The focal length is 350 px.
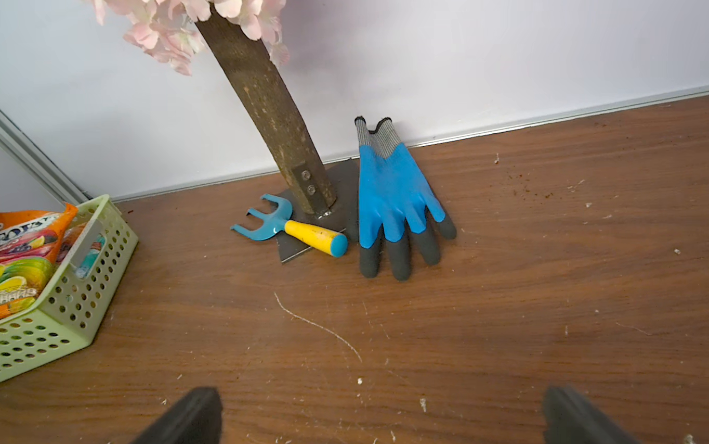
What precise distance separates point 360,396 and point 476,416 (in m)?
0.09

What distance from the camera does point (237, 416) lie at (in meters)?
0.33

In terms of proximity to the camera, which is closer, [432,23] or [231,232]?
[432,23]

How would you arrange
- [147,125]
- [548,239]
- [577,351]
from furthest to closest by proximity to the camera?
[147,125] > [548,239] > [577,351]

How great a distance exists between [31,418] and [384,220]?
44.5cm

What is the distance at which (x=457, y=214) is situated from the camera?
40.9cm

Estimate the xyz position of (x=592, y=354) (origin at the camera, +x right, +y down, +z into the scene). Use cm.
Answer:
(18.2, 9.4, 26.2)

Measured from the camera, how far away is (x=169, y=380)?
1.253ft

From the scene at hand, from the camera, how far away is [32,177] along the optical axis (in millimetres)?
728

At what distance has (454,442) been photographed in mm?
256

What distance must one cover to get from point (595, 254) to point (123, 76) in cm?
68.3

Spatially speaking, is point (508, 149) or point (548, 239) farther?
point (508, 149)

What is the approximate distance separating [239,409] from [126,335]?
0.720ft

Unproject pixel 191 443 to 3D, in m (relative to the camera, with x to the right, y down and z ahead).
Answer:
(-0.039, 0.050, 0.088)

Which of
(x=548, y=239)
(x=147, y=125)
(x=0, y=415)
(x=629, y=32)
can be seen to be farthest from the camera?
(x=147, y=125)

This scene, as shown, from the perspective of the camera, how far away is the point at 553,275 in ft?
1.04

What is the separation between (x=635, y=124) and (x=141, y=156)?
2.582 ft

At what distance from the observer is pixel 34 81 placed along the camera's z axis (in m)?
0.60

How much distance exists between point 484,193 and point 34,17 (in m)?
0.69

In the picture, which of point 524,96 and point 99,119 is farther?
point 99,119

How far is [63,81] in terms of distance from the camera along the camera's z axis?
1.931 ft

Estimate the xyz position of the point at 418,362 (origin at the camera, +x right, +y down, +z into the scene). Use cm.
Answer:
(5.7, 11.3, 30.6)

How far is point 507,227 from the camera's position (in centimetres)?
37.3
